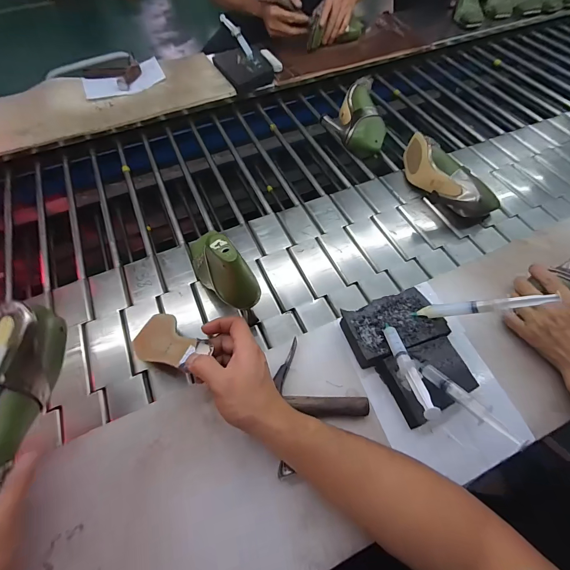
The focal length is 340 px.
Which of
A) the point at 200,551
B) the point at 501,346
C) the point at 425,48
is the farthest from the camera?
the point at 425,48

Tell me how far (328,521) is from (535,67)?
1.376m

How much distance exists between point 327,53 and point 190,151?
1.817 ft

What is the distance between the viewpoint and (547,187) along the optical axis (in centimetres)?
75.2

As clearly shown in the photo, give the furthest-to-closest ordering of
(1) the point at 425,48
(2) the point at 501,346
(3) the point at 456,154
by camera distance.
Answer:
1. (1) the point at 425,48
2. (3) the point at 456,154
3. (2) the point at 501,346

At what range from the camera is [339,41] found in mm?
1026

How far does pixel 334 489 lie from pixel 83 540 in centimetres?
28.5

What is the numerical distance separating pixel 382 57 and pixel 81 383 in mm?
1184

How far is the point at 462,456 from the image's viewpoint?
1.353 ft

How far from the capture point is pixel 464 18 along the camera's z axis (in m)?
1.105

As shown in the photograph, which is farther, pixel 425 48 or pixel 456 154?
pixel 425 48

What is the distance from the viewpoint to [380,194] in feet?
2.405

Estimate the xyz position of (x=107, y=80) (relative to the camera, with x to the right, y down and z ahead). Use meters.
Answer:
(-0.473, -0.548, 0.896)

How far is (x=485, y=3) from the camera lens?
1144 millimetres

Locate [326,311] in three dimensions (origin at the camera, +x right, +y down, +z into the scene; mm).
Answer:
(72, 46, 574)

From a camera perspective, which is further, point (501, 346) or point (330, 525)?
point (501, 346)

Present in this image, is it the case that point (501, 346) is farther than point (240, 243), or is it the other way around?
point (240, 243)

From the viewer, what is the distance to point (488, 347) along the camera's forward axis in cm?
48.0

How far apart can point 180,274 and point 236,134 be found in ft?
1.665

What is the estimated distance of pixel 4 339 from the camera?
0.364 m

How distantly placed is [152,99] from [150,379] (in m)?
0.726

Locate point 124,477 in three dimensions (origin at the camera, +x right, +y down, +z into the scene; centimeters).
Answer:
(-19.1, 23.0, 40.0)

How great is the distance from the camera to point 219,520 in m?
0.380
